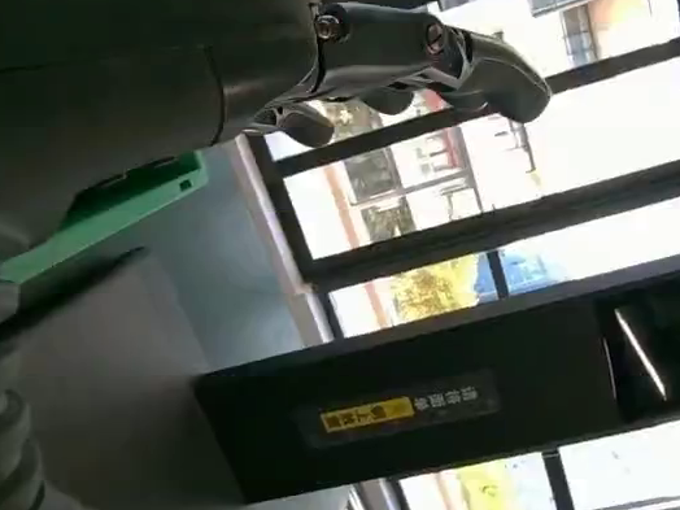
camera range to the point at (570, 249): 209cm
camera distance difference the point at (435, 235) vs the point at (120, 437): 171cm
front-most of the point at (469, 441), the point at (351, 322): the point at (469, 441)
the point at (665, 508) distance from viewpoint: 221cm
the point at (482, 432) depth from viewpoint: 46cm
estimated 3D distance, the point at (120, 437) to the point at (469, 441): 27cm
